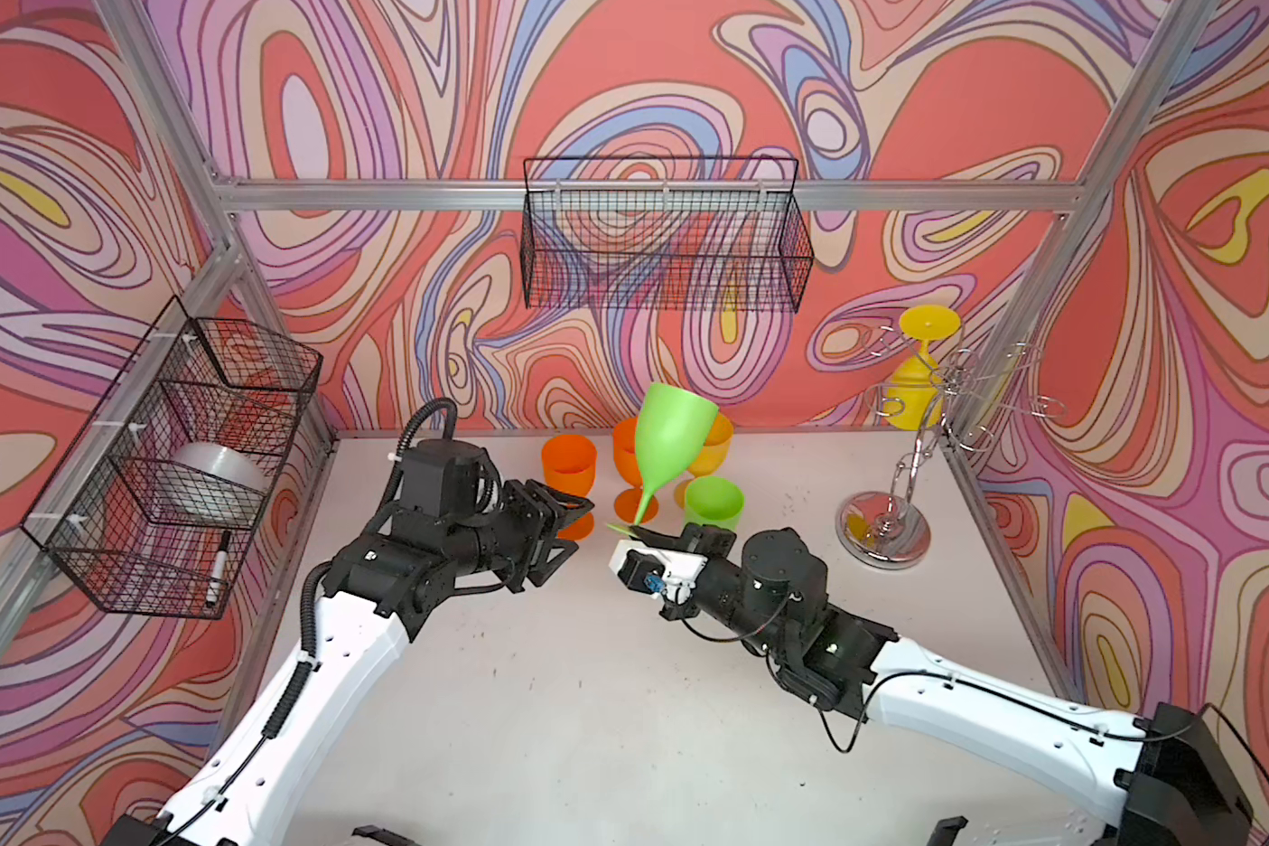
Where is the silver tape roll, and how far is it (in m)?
(203, 482), 0.710 m
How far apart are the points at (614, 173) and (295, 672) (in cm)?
78.2
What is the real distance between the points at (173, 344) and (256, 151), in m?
0.299
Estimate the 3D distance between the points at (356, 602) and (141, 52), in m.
0.742
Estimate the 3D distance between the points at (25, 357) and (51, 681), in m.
0.318
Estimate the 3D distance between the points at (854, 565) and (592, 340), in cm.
57.3
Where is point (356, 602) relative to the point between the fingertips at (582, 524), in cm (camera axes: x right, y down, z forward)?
-15.8, 4.8, -23.9
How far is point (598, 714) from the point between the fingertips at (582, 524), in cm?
30.7
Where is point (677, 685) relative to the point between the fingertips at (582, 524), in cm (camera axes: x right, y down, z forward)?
12.5, 23.2, 18.8
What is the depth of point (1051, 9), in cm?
79.0
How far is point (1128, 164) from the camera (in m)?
0.878
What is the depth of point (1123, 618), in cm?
86.9
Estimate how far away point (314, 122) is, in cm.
86.4
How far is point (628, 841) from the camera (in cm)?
79.8
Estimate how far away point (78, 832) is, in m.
0.682
